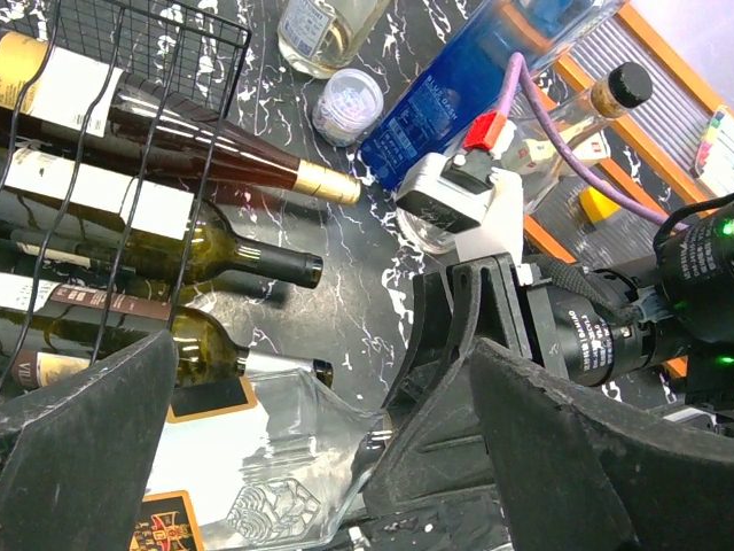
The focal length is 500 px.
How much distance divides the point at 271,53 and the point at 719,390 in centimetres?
48.1

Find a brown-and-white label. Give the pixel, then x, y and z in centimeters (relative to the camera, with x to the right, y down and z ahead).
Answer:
(109, 301), at (-16.3, 1.6, 30.0)

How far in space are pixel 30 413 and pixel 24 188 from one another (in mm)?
307

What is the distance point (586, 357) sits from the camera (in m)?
0.24

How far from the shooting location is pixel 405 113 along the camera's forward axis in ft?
1.50

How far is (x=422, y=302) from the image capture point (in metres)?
0.28

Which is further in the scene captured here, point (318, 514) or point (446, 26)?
point (446, 26)

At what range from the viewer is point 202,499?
199mm

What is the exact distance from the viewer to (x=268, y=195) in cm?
48.0

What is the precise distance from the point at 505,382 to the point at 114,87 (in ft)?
1.21

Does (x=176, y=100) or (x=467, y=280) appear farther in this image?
(x=176, y=100)

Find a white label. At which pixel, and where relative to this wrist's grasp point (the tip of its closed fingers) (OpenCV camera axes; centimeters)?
(161, 210), offset (-13.5, -6.6, 20.0)

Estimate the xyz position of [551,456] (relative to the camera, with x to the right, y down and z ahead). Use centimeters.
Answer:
(3.5, 3.5, 9.7)

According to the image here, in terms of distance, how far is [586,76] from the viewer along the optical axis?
1.536 ft

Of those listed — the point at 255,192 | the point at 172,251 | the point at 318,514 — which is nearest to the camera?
the point at 318,514

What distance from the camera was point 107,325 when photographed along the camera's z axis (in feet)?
1.05

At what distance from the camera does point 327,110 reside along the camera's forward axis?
0.49m

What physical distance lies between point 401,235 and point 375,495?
0.34m

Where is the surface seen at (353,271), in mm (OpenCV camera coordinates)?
(-14, -4, 499)
